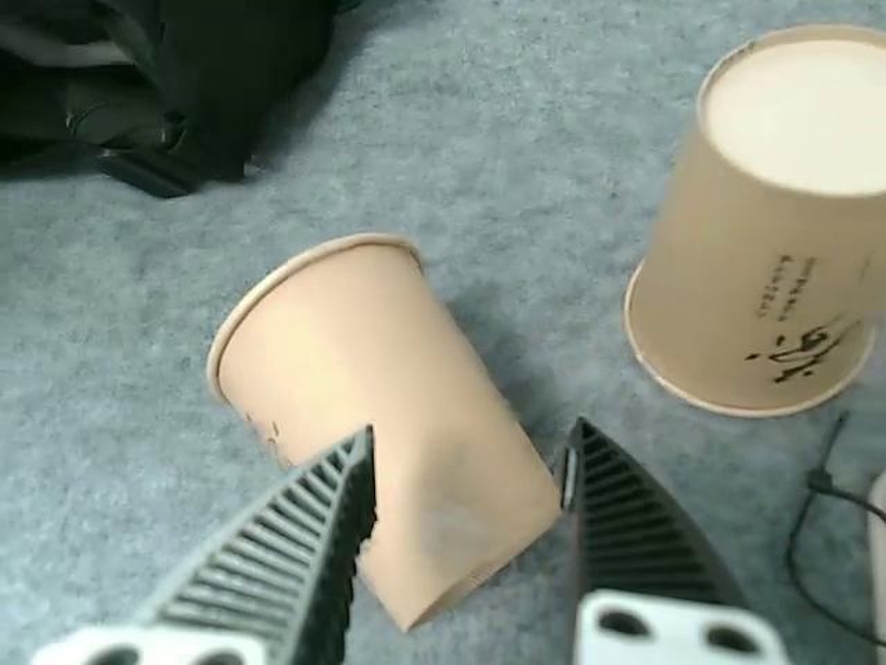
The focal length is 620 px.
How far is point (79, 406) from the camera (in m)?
0.256
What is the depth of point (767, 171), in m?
0.133
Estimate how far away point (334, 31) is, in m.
0.346
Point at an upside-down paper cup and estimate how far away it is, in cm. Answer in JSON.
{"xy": [774, 220], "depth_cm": 13.7}
